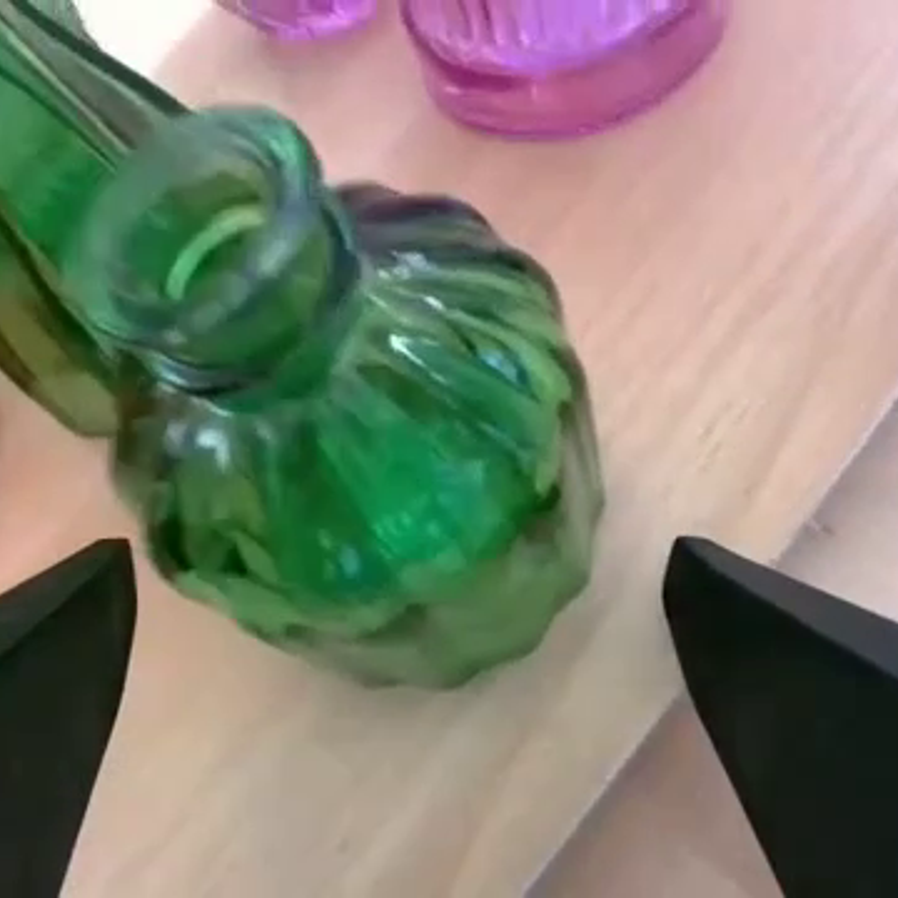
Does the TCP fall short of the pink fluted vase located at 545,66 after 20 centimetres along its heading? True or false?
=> False.
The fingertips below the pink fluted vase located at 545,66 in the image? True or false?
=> True.
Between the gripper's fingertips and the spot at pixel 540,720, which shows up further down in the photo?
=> The spot at pixel 540,720.
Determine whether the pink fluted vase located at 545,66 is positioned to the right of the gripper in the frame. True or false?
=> True.
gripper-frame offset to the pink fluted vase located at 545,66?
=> 3.6 centimetres to the right, 7.2 centimetres up, 10.1 centimetres forward.
